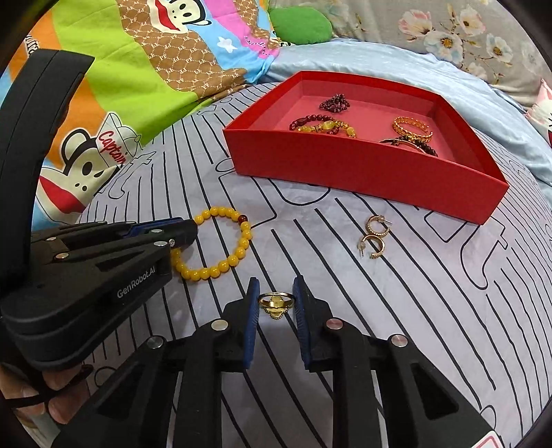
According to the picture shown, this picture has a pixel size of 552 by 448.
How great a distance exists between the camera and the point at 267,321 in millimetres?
118

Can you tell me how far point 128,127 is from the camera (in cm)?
26.4

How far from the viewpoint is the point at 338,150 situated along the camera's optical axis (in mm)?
136

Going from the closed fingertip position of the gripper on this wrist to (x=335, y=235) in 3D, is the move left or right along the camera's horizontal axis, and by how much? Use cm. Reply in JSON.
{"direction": "right", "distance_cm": 3.9}

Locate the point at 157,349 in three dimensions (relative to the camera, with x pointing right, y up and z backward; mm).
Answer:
(-43, -43, -60)

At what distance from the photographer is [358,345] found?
0.065 m

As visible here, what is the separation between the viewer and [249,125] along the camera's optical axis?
19.2 centimetres

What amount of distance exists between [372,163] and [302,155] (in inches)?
2.04

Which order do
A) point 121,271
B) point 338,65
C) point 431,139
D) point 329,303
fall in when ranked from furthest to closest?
point 338,65, point 431,139, point 329,303, point 121,271

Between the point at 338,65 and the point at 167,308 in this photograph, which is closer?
the point at 167,308

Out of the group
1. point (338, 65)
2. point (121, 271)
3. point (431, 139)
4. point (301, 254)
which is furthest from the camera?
point (338, 65)

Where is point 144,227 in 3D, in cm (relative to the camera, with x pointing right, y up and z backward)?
(-8.7, 0.3, -12.0)

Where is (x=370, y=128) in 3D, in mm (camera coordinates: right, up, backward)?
(116, 129, -227)

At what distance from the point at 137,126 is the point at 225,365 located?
0.378 m

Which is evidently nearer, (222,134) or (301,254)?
(301,254)

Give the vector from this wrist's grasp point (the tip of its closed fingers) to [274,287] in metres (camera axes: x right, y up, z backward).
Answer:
(-0.003, 0.002, -0.001)

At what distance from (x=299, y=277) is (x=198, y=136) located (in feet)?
0.825

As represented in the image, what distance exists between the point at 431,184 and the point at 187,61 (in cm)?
50.6

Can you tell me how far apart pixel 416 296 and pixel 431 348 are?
0.037 meters

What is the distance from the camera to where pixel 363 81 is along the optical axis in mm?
256

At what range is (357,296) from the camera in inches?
4.70

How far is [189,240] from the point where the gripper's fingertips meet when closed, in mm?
73

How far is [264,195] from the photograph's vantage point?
177mm

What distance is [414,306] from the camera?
0.108 metres

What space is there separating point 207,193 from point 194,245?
56mm

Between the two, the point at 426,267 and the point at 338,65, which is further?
the point at 338,65

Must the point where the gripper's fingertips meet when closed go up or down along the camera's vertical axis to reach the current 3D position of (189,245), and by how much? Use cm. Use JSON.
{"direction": "up", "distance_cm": 2.6}
